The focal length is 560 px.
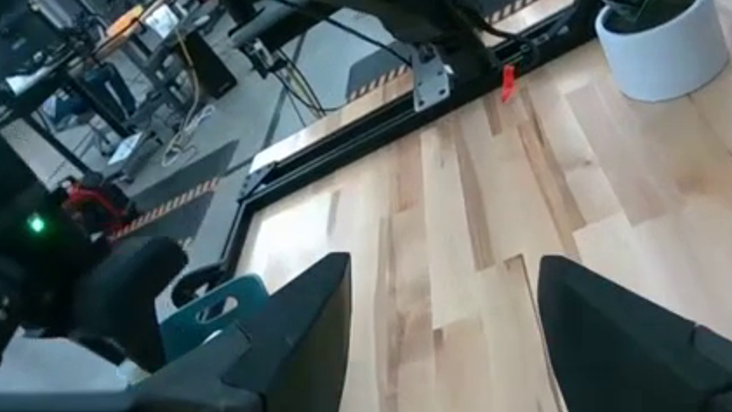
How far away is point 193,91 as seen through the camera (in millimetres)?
4462

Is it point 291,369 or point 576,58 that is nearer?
point 291,369

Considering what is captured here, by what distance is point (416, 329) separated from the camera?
471 mm

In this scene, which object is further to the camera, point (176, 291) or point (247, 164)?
point (247, 164)

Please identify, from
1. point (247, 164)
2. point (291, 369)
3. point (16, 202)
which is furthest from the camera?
point (247, 164)

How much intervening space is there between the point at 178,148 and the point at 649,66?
4.031 metres

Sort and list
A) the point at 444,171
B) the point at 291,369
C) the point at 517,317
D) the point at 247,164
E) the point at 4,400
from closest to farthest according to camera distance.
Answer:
the point at 4,400, the point at 291,369, the point at 517,317, the point at 444,171, the point at 247,164

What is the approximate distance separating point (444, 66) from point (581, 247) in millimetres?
375

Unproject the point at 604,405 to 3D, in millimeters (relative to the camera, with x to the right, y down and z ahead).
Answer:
(34, 29, 80)

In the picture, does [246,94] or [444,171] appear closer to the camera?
[444,171]

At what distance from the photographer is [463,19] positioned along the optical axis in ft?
2.049

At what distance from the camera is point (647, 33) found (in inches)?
17.85

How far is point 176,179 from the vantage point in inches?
144.57

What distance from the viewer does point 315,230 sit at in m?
0.674

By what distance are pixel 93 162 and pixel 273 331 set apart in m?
4.608

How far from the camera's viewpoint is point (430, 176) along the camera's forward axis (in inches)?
24.32

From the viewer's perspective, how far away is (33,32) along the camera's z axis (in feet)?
12.151

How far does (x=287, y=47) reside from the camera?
3.663 feet

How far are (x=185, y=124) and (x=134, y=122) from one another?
0.363 meters

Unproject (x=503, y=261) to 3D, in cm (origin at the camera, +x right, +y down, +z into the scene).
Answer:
(11.5, 4.6, 46.7)

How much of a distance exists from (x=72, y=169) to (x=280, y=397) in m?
4.578

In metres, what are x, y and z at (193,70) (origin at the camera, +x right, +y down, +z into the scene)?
(-1.318, -1.046, 4.348)

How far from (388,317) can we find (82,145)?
430.9 cm
